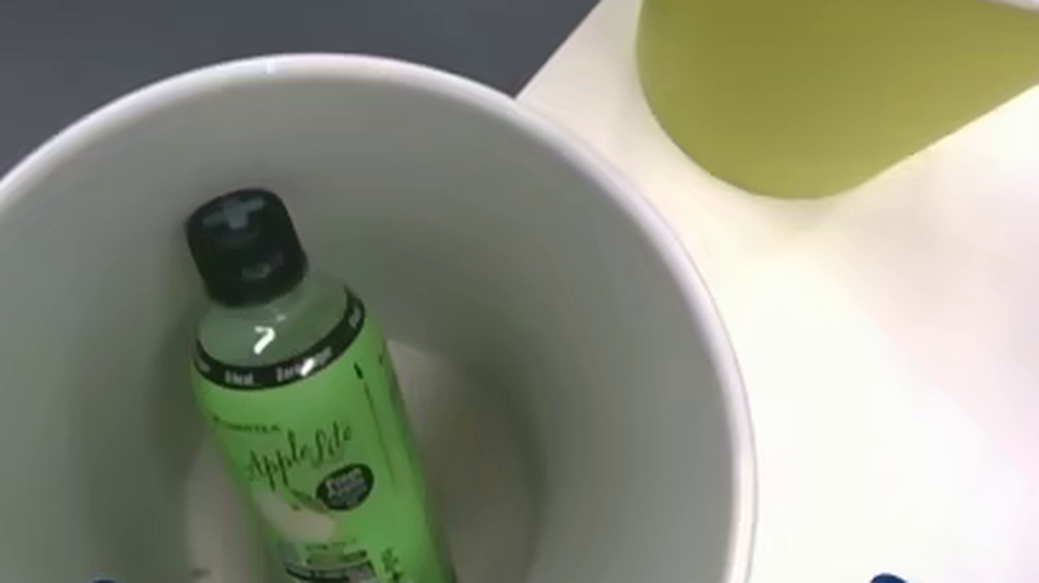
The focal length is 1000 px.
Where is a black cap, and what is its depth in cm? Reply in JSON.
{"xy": [245, 248], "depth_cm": 29.0}
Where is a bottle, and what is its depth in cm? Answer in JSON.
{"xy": [296, 388], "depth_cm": 30.2}
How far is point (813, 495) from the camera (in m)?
0.481
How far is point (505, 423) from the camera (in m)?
0.468
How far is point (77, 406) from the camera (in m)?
0.319
